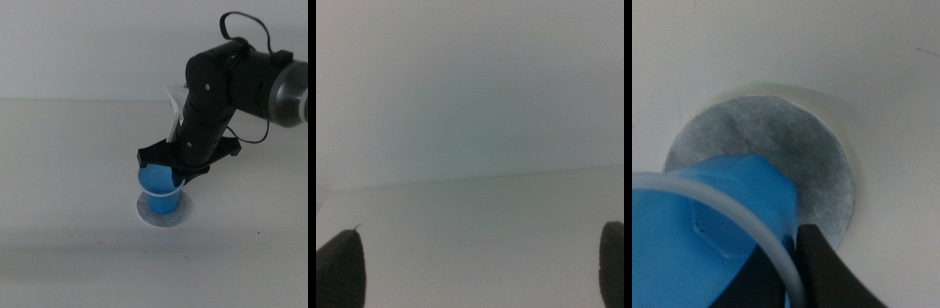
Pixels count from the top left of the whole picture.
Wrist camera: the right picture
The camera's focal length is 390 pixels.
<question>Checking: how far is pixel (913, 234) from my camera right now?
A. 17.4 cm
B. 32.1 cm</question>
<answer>A</answer>
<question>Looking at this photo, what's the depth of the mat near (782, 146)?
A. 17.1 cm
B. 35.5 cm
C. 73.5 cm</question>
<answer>A</answer>
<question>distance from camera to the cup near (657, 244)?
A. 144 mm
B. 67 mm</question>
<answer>A</answer>
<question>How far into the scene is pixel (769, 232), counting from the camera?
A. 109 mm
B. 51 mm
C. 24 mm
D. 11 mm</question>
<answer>A</answer>
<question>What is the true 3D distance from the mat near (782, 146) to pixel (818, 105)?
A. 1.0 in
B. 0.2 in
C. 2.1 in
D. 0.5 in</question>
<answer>A</answer>
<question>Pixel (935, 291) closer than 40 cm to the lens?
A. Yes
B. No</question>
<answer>A</answer>
